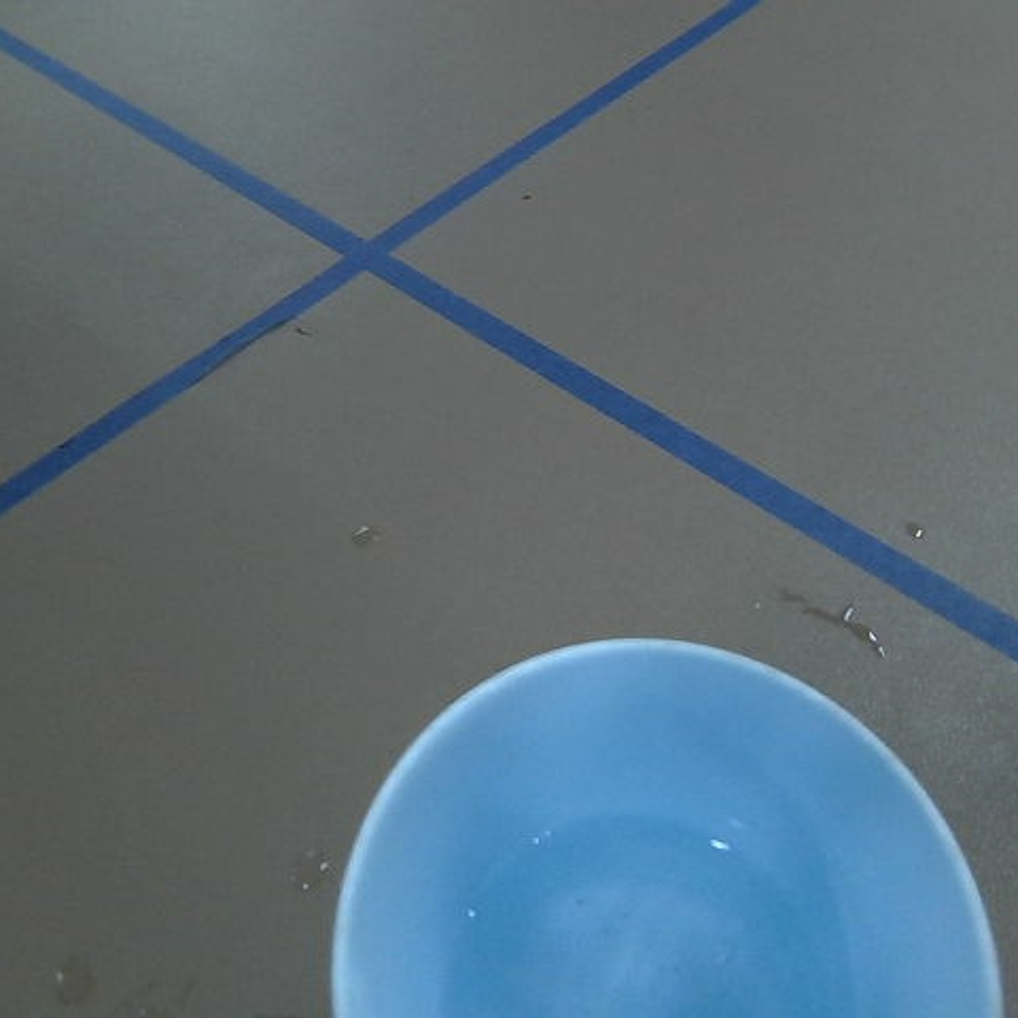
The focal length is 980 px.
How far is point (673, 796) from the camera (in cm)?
16.4
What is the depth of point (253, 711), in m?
0.226
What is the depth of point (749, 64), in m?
0.381
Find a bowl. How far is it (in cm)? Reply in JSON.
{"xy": [639, 828], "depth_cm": 17.4}
